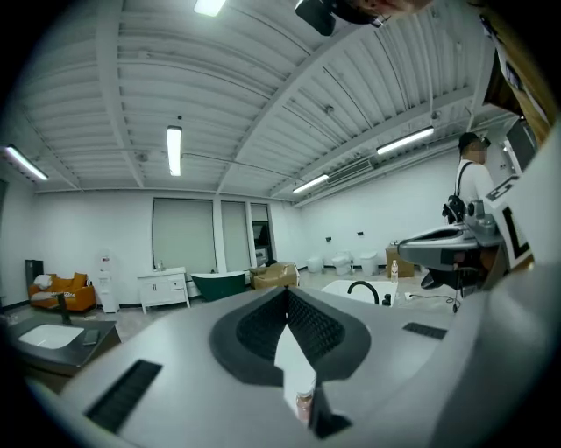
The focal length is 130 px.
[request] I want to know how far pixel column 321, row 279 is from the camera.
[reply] 339 cm
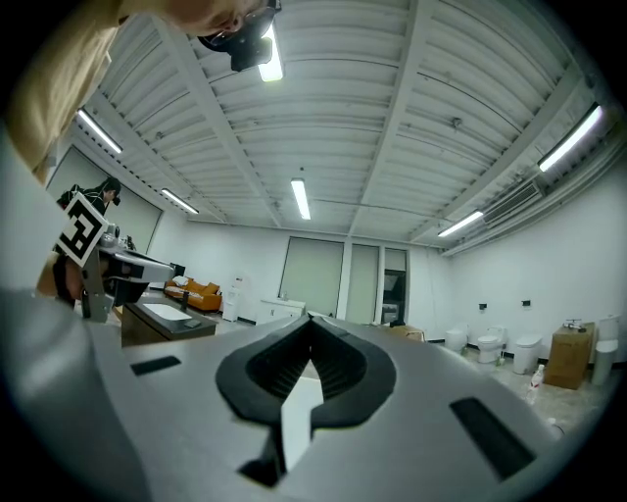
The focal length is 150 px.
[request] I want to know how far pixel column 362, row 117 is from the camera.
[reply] 120 cm
